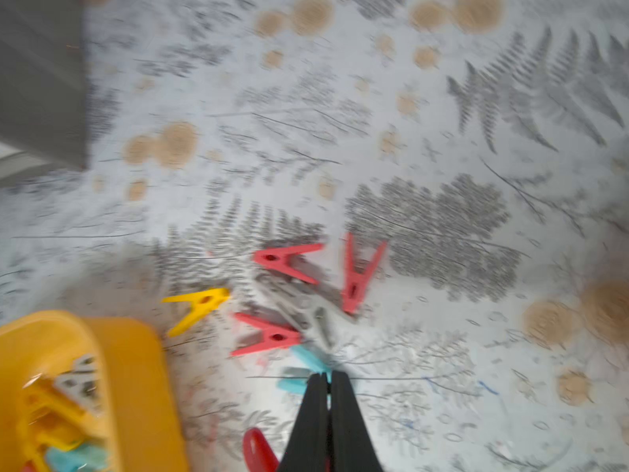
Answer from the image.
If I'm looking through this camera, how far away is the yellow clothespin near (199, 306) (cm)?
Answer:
21.7 centimetres.
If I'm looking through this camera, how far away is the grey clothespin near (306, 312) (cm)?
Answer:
20.8 centimetres.
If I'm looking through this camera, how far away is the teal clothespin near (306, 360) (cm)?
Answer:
19.3 centimetres.
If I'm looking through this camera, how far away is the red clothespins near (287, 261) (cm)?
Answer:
21.3 centimetres.
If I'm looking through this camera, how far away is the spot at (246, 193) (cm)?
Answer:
24.0 centimetres.
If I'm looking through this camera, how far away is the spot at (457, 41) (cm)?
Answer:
22.3 centimetres.
